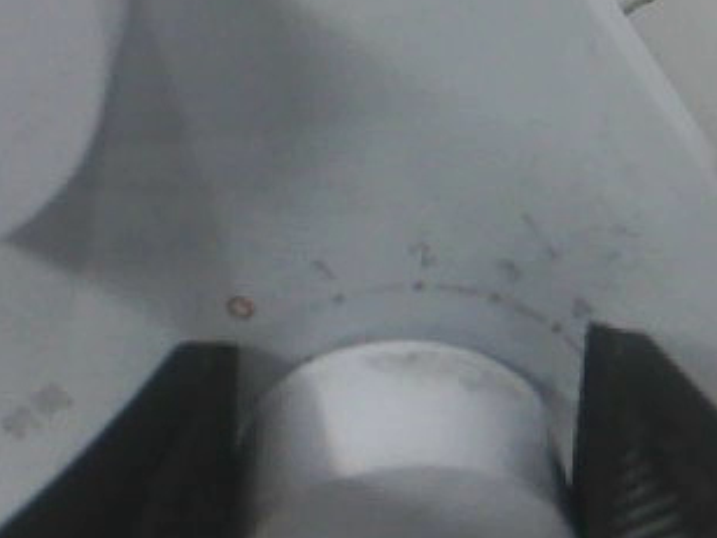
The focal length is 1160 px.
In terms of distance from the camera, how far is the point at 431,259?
0.12m

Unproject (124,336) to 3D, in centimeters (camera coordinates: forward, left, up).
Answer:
(12.3, 2.4, -0.7)

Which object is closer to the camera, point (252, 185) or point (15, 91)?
point (15, 91)

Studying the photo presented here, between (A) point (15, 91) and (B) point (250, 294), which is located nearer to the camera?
(A) point (15, 91)

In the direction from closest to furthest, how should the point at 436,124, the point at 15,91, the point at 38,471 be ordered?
the point at 15,91
the point at 436,124
the point at 38,471

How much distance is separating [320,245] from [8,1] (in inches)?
1.73

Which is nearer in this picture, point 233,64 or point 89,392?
point 233,64

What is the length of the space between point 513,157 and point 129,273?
0.132 feet

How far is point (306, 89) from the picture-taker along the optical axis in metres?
0.11

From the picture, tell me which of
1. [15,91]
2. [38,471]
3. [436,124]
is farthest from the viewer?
[38,471]

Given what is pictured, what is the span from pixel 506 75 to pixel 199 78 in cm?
2.9

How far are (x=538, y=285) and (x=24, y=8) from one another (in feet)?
0.20

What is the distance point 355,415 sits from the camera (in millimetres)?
118

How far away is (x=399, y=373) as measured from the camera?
0.396 feet

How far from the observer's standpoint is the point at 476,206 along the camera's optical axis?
0.12m

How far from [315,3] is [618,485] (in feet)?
0.17

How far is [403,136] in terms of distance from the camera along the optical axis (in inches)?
4.42

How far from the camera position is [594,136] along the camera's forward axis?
115 mm

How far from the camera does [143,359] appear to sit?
125mm

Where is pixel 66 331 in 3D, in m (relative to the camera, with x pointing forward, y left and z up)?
(0.122, 0.030, -0.006)

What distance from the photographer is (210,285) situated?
120 mm

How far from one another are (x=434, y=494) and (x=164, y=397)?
2.9 cm

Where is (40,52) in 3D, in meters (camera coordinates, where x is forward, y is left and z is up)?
(0.087, 0.024, 0.016)
